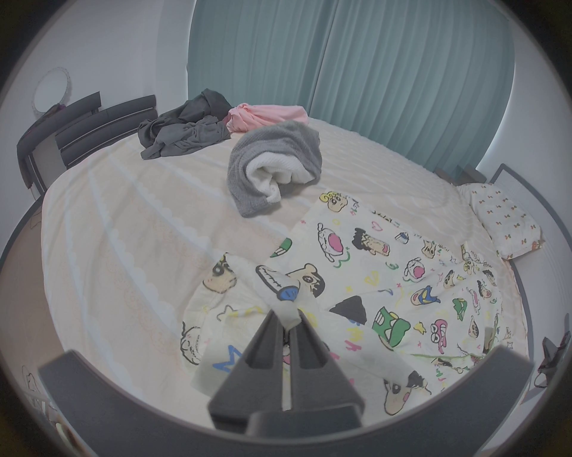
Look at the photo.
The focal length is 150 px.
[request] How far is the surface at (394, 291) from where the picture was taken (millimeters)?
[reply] 151 mm
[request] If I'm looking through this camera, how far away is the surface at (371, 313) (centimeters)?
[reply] 12.9 cm
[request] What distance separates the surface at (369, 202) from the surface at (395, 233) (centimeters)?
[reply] 7.9 cm
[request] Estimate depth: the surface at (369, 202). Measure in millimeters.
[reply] 275 mm
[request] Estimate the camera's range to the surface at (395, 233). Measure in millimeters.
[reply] 228 mm
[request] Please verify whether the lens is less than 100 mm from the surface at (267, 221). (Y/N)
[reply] N
